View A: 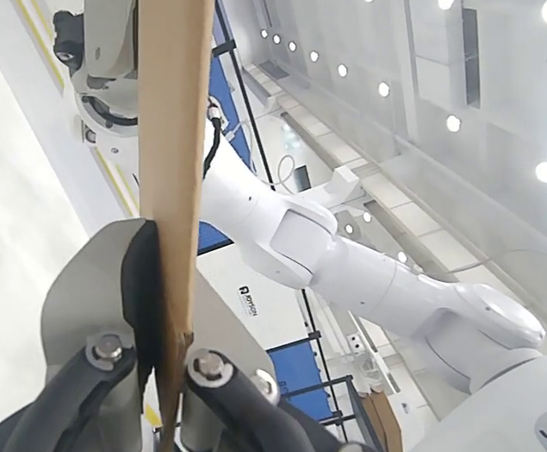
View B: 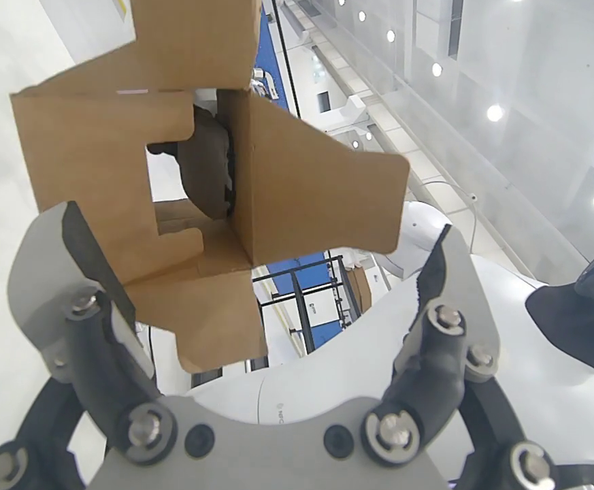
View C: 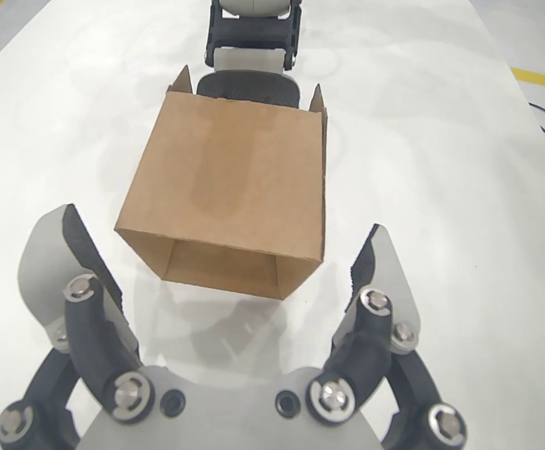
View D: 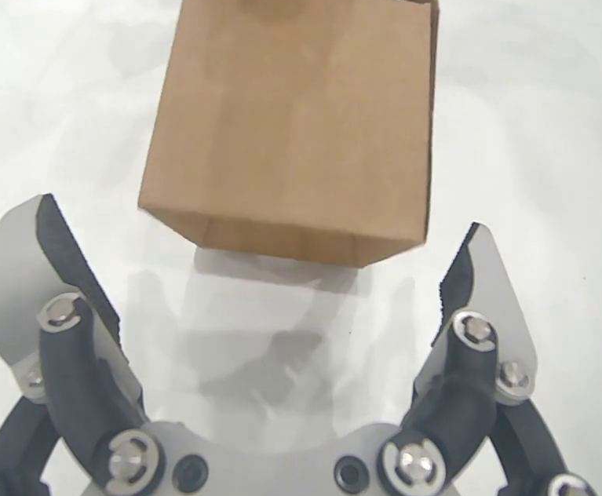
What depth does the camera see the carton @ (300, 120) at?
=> 0.11 meters
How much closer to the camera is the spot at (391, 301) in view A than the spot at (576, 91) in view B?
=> 2.82 meters
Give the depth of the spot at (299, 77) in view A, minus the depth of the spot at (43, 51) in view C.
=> 7.38 meters
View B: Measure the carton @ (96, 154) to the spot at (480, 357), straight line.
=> 0.13 meters
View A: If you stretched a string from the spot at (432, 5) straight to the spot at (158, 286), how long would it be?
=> 5.84 meters
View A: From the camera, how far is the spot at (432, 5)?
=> 5.14 meters
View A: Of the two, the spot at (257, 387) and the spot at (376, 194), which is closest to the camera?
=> the spot at (257, 387)
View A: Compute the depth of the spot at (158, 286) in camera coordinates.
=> 0.11 meters
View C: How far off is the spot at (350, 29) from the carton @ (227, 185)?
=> 0.33 meters
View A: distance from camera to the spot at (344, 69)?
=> 6.90 meters
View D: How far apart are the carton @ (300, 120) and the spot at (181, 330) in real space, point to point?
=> 0.10 meters
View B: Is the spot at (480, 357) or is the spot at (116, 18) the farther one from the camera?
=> the spot at (116, 18)
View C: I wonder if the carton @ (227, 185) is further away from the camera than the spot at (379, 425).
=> no
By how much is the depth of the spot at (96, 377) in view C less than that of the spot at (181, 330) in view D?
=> 0.10 meters
